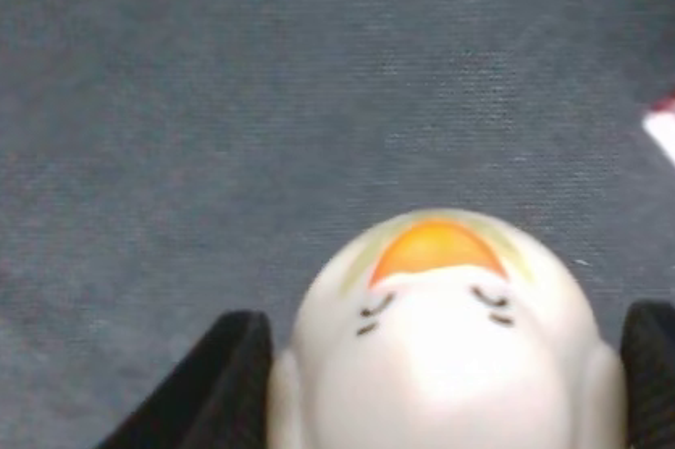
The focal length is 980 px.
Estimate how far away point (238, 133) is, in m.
0.319
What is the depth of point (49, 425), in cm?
34.4
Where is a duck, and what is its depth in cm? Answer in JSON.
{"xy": [446, 381], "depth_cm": 9.8}
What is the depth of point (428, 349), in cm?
10.0
